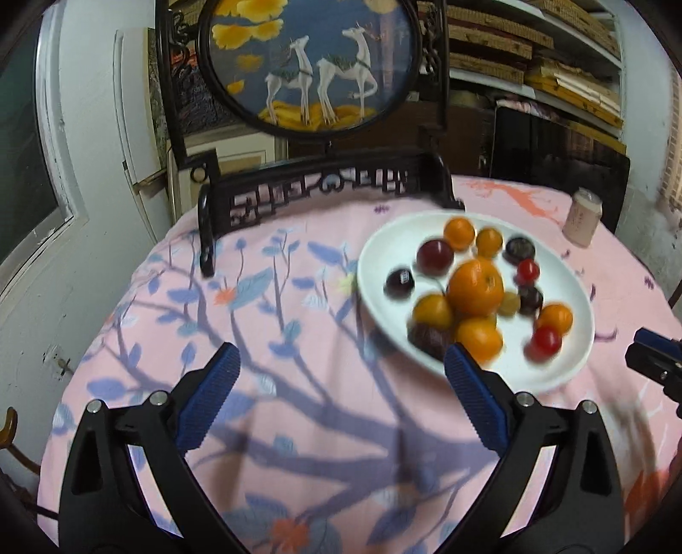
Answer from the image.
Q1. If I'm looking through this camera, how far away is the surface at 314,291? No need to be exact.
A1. The depth is 259 mm.

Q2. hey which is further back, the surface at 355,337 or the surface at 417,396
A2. The surface at 355,337, by depth.

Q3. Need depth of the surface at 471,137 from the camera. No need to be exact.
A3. Roughly 911 mm.

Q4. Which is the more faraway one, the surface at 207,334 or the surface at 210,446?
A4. That would be the surface at 207,334.

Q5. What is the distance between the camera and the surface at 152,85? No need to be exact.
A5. It's roughly 788 mm from the lens.

